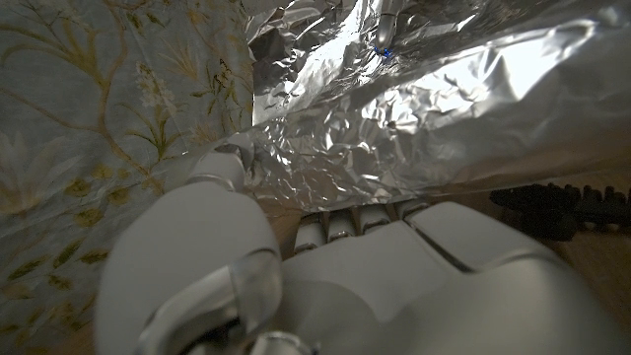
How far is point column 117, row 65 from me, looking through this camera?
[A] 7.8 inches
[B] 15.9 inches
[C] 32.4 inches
B
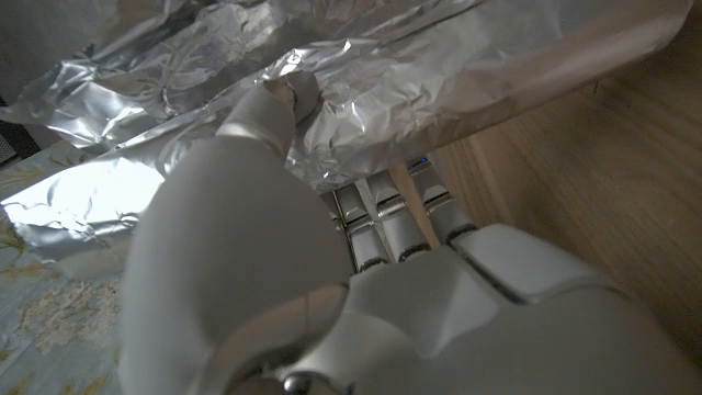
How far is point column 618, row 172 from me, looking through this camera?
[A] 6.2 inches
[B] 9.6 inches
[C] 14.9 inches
A
